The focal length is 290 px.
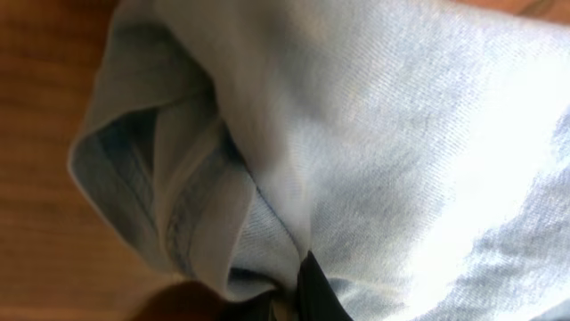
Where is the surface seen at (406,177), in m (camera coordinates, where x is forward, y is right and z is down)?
(0.120, 0.050, 0.007)

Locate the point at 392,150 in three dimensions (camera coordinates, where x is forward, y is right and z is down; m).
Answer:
(0.114, 0.042, -0.004)

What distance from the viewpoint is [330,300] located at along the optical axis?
62 millimetres

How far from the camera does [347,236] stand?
0.125 meters

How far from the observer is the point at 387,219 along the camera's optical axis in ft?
0.411

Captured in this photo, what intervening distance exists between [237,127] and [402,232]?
3.40 inches

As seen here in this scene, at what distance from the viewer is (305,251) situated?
0.098m

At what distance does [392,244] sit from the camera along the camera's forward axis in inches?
5.07

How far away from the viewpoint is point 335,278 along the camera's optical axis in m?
0.130

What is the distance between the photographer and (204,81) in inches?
3.88

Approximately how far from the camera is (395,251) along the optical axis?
13.0cm

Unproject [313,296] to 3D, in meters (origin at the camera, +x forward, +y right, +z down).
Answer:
(0.064, 0.006, 0.030)

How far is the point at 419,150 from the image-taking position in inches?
4.56
